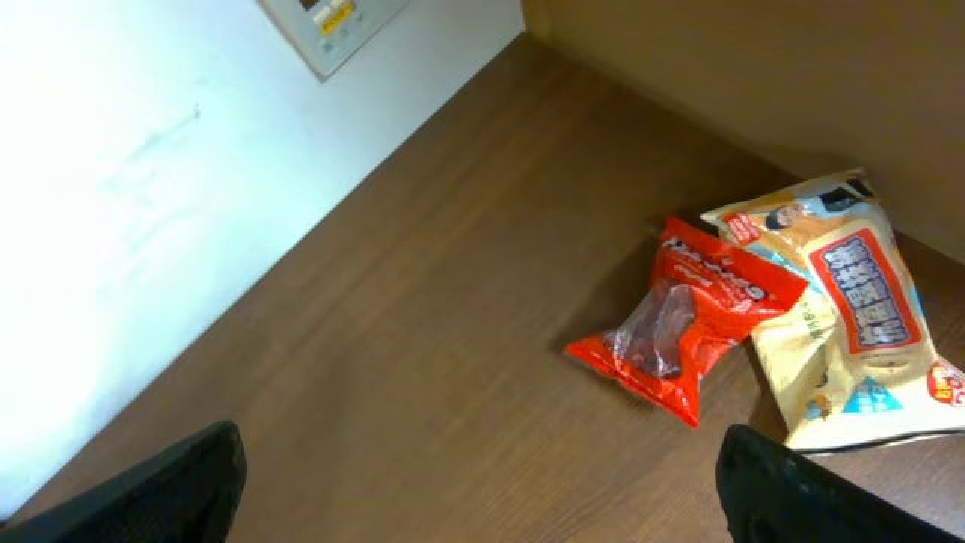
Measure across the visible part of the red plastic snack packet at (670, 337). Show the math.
Real size ≈ 13.5 cm
Opposite edges: (629, 389), (741, 249)
Size in the image = √((741 - 629)² + (389 - 249)²) = 179 px
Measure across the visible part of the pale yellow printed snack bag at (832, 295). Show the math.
Real size ≈ 18.9 cm
Opposite edges: (792, 186), (887, 442)
Size in the image = √((887 - 792)² + (442 - 186)²) = 273 px
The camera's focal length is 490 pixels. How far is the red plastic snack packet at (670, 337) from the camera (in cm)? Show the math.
Distance = focal length · real size / size in the image = 490 · 13.5 / 179 = 37.0 cm
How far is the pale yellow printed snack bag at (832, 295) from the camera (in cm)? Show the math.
Distance = focal length · real size / size in the image = 490 · 18.9 / 273 = 33.9 cm
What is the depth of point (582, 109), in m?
0.525
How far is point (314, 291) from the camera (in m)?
0.525
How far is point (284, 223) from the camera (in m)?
0.533
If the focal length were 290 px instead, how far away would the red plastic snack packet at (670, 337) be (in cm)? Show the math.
Distance = focal length · real size / size in the image = 290 · 13.5 / 179 = 21.9 cm
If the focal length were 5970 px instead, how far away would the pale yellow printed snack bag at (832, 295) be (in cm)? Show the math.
Distance = focal length · real size / size in the image = 5970 · 18.9 / 273 = 413.3 cm
